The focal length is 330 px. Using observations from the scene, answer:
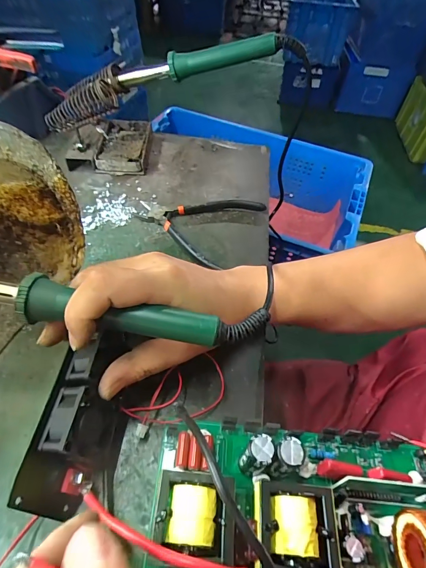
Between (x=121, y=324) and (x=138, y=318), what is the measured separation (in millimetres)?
12

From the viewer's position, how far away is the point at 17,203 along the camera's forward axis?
9.86 inches

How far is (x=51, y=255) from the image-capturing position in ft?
0.97

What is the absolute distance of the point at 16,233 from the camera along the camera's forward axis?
277mm

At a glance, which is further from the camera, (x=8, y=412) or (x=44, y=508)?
(x=8, y=412)

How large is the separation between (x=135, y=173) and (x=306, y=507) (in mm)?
415

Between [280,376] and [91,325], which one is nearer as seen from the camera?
[91,325]

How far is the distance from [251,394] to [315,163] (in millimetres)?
844

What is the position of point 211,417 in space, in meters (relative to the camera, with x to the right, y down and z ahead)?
(-0.001, 0.106, 0.261)

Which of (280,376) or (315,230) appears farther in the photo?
(315,230)

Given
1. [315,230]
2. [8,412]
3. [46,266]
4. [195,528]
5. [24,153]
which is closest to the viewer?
[195,528]

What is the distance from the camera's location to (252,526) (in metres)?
0.20

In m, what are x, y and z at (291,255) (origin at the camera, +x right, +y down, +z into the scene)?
(0.168, -0.060, 0.712)

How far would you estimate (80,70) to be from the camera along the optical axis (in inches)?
53.66

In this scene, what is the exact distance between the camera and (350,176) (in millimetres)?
933

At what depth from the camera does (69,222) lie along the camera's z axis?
0.920ft

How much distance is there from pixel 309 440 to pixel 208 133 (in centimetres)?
95.5

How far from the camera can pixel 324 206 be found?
3.337 feet

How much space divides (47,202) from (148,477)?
0.712ft

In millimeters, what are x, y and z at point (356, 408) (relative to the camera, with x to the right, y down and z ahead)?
(168, 146, 388)

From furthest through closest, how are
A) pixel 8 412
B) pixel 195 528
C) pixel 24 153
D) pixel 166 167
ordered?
pixel 166 167
pixel 8 412
pixel 24 153
pixel 195 528

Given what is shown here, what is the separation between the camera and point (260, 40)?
1.278 feet

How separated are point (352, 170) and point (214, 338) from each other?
0.88m
